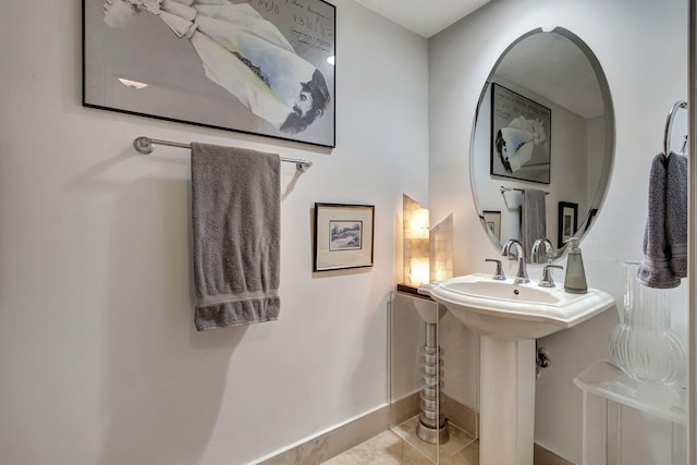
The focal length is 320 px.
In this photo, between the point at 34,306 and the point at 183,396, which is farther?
the point at 183,396

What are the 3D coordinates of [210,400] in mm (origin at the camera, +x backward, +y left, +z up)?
(-1245, 540, -657)

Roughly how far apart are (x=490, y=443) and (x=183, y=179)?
164cm

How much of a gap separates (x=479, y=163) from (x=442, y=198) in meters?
0.29

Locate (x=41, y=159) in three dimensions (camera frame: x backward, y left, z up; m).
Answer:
(-0.96, 0.93, 0.22)

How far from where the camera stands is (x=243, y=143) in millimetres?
1308

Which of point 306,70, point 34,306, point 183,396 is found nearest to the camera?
point 34,306

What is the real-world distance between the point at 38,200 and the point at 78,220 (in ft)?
0.36

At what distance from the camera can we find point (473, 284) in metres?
1.47

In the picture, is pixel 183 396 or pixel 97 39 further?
pixel 183 396

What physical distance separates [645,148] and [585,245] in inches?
15.8

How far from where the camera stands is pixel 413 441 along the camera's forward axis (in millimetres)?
1672

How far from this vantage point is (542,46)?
1.44 meters

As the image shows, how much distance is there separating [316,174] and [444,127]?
86 centimetres

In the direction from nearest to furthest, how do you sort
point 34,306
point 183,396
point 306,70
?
point 34,306
point 183,396
point 306,70

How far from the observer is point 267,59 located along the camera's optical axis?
133cm

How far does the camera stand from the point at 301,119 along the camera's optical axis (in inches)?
56.3

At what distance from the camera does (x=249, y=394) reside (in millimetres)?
1333

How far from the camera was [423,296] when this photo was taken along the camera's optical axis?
1659 mm

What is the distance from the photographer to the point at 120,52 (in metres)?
1.05

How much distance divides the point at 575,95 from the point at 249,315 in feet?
5.30

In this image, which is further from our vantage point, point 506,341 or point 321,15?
point 321,15

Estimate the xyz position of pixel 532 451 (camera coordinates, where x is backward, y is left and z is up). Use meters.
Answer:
(-1.36, -0.79, -0.94)
